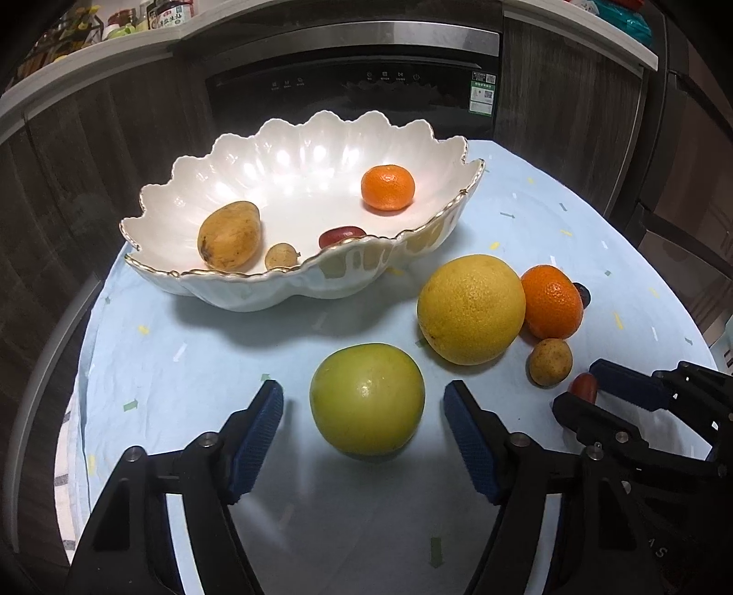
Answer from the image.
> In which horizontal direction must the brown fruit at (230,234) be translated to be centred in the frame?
right
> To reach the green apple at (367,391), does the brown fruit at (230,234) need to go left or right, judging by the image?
right
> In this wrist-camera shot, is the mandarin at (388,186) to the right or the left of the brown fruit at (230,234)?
right
